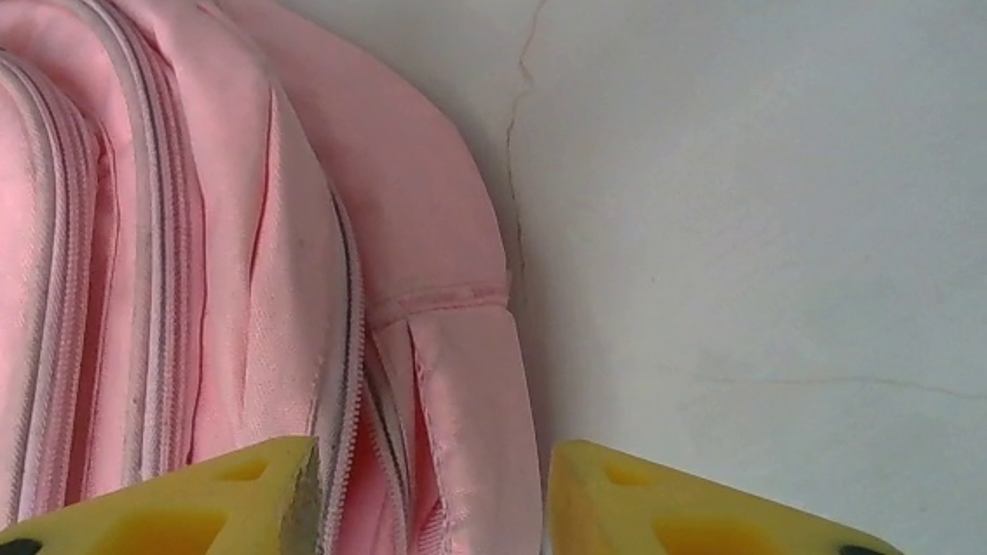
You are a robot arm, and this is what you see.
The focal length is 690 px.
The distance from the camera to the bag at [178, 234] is seven inches.
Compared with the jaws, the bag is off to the left.
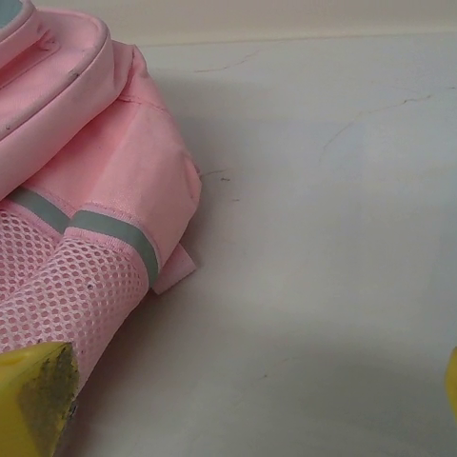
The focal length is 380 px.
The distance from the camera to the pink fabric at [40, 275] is six inches.
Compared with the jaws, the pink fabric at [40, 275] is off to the left.
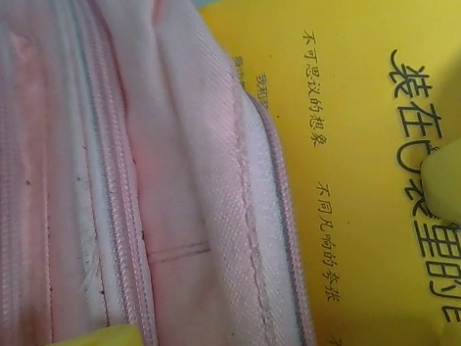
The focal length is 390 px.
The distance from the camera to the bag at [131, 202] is four inches.
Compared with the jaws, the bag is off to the left.
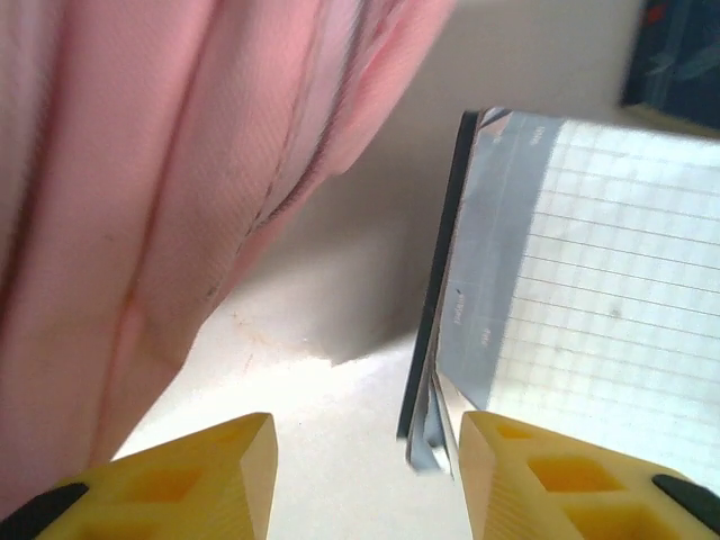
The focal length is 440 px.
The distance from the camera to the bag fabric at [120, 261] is four inches.
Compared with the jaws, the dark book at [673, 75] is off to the right.
